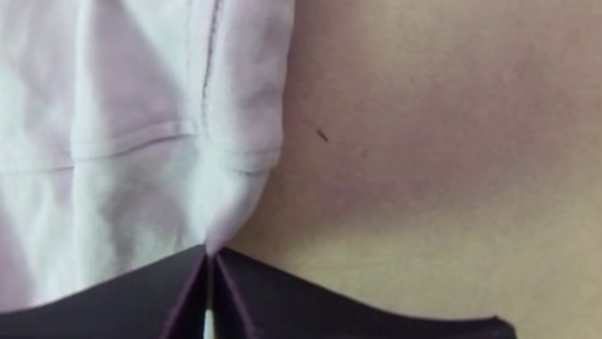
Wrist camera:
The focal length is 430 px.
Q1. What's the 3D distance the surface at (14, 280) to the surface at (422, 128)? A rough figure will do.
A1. ~14 cm.

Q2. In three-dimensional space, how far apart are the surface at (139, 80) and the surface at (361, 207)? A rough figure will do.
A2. ~7 cm.

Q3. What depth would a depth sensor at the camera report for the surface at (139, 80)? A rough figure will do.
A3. ~10 cm.

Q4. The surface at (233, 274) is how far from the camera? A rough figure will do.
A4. ~8 cm.

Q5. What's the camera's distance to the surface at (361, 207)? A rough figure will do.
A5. ~12 cm.

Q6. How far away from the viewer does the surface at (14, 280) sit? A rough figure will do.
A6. ~13 cm.

